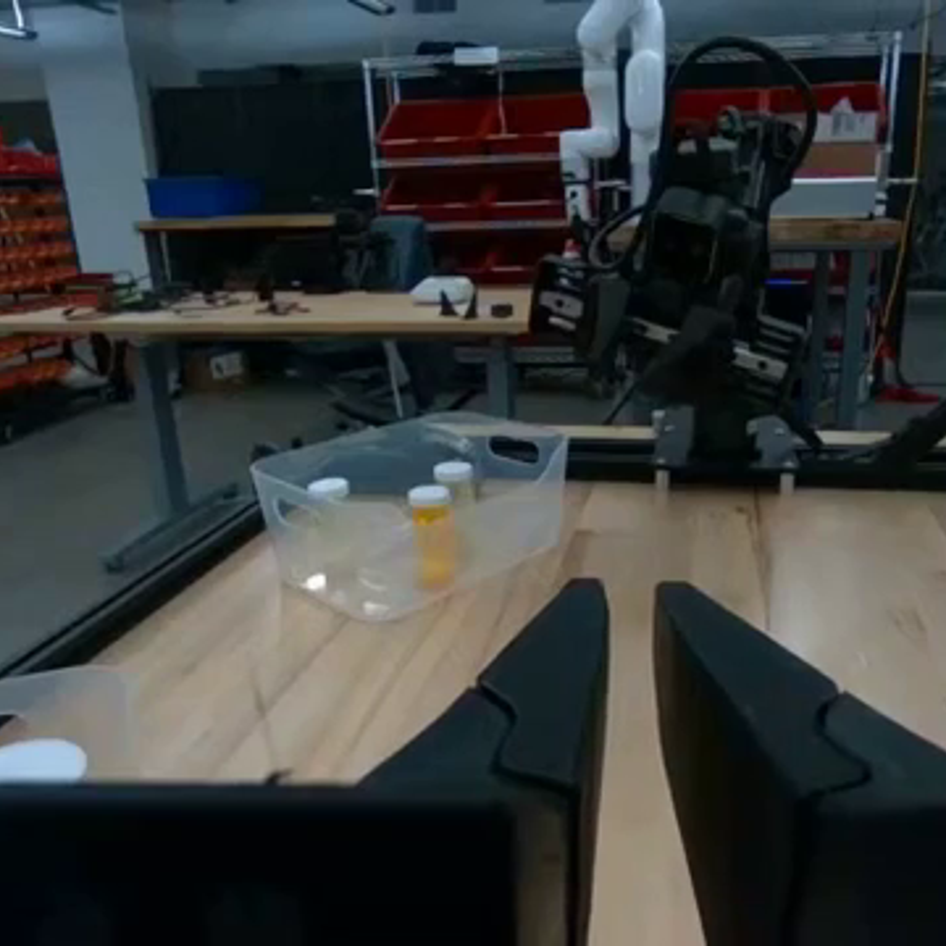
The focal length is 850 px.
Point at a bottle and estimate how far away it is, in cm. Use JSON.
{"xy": [429, 497], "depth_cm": 54.8}
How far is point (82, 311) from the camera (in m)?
2.648
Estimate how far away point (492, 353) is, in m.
2.513
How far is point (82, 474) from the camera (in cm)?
360.5
